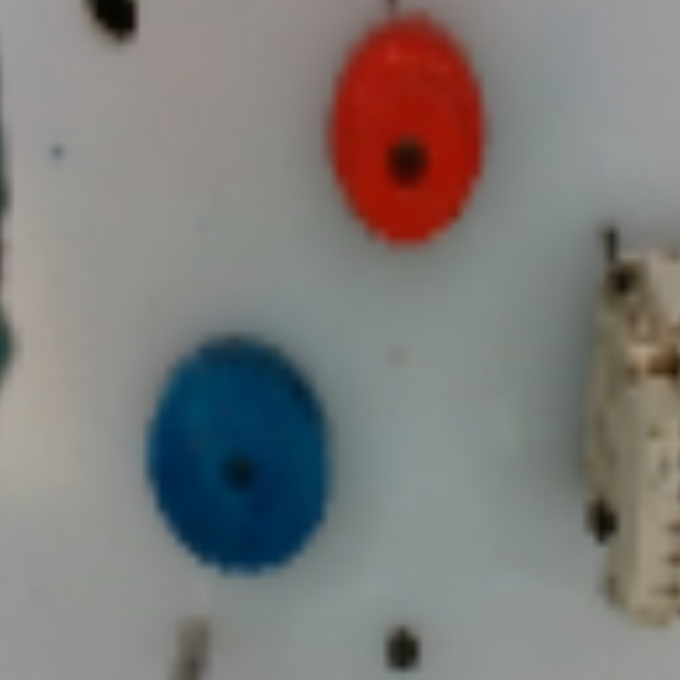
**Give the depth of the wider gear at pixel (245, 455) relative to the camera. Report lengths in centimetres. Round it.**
32 cm

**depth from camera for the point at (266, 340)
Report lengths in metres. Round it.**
0.33 m

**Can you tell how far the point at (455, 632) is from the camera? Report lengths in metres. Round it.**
0.35 m

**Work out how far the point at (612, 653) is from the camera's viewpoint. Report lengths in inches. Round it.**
14 in

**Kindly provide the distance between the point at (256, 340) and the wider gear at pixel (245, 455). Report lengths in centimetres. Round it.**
5 cm

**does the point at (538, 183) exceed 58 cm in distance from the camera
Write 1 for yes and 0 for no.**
0

